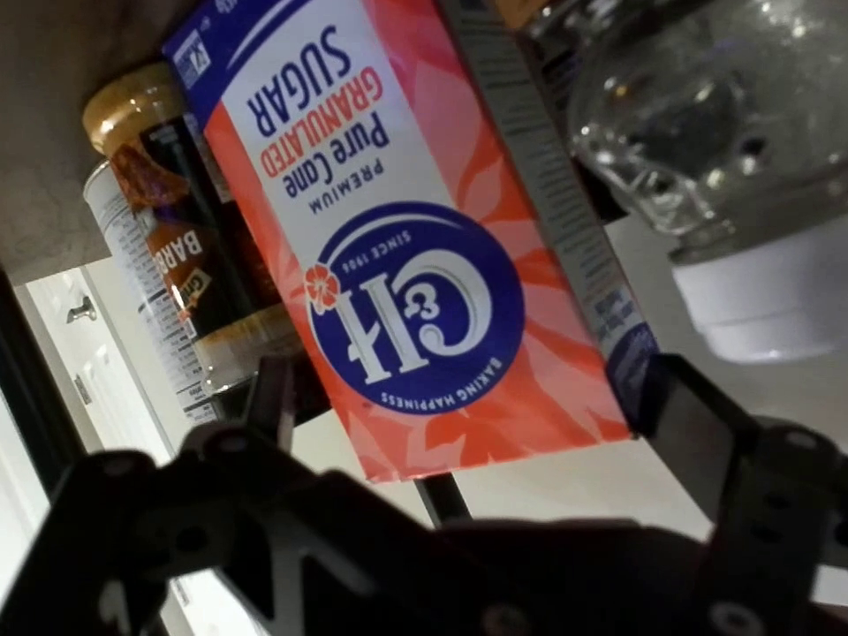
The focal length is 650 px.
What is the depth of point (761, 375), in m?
0.419
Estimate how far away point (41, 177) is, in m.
0.279
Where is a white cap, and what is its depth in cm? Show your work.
Position in the image: (811, 290)
Edges: (793, 234), (832, 350)
Size in pixels = √((832 - 793)² + (350 - 234)²) = 122 px
Physical size ≈ 1.8 cm
Depth = focal length · physical size / size in pixels = 650 · 1.8 / 122 = 9.6 cm
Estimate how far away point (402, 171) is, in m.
0.163
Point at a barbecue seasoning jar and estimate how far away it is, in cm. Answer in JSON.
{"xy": [144, 131], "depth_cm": 22.8}
